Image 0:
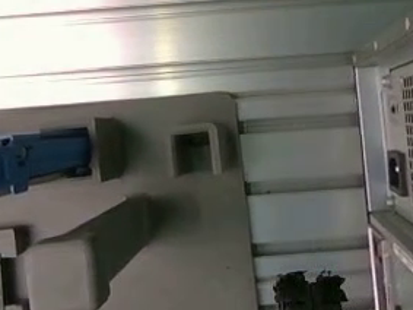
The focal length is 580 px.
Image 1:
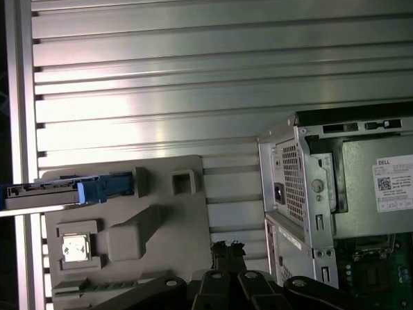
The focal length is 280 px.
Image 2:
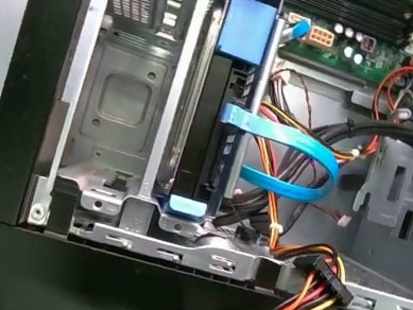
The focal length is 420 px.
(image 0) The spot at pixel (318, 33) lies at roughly 36.2 cm from the camera.
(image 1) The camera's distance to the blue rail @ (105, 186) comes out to 24.9 cm.
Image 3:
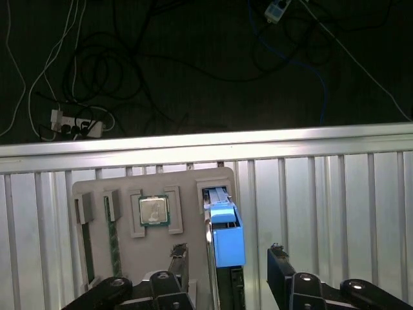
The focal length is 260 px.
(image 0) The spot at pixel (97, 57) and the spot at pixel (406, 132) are 20.2 cm apart.
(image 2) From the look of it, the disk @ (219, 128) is 19.2 cm from the camera.
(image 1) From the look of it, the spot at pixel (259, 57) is 37.8 cm from the camera.
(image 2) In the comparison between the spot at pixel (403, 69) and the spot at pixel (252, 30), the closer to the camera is the spot at pixel (252, 30).
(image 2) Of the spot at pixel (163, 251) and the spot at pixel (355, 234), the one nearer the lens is the spot at pixel (163, 251).
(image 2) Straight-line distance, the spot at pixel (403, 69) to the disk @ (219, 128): 21.0 cm.
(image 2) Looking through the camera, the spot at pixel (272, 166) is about 27.9 cm away.
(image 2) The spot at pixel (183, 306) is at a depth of 17.1 cm.
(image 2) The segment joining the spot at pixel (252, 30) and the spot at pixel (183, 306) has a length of 12.3 cm.
